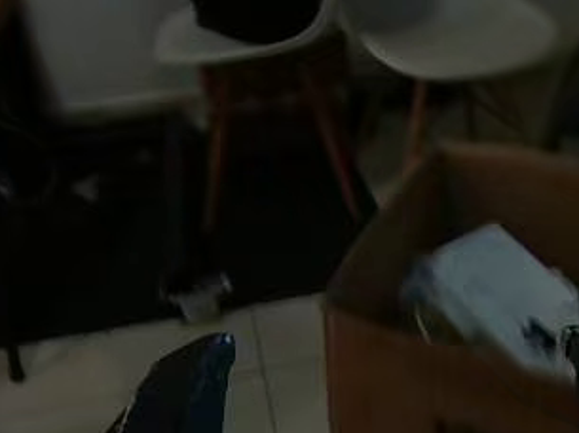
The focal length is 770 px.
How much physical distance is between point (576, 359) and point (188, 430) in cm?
5.8

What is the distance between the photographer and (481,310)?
665 millimetres

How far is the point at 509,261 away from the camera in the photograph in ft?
2.420

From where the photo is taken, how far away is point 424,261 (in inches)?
29.54

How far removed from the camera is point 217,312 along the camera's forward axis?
4.789ft

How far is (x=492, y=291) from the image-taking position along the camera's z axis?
0.693m

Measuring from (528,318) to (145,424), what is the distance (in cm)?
62.1

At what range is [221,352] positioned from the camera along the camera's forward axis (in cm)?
11.3

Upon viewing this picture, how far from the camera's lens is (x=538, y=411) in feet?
1.681

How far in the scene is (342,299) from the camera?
60.6 cm

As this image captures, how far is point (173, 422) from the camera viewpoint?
84mm

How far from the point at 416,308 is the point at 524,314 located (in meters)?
0.099

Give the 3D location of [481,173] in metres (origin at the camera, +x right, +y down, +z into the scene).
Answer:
(0.196, -0.043, 0.777)

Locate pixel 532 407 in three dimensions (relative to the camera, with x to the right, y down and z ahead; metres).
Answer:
(0.166, 0.131, 0.513)

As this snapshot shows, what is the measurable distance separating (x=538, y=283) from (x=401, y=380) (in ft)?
0.706

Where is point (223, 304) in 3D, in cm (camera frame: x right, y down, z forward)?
(-12.7, 17.0, 148.1)
